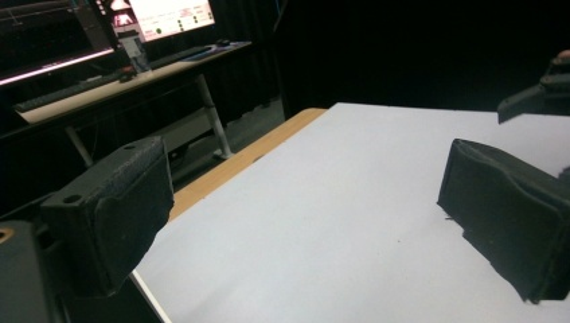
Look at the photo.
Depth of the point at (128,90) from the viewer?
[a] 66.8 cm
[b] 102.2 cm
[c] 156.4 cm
[b] 102.2 cm
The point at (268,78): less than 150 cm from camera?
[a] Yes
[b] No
[b] No
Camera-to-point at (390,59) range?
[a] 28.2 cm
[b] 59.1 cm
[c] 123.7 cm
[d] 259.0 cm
[c] 123.7 cm
